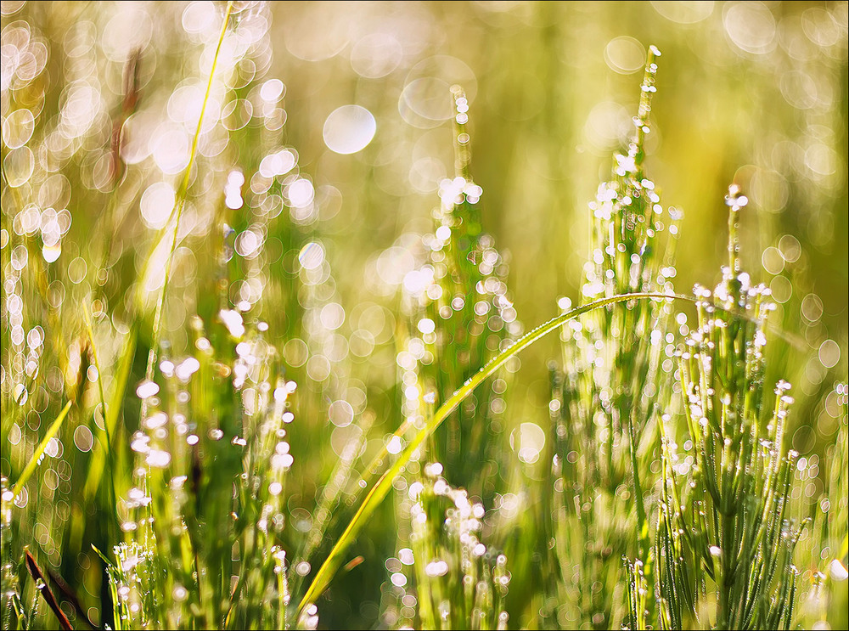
What depth does the camera see the grass blade at (430,429) at? 356 mm
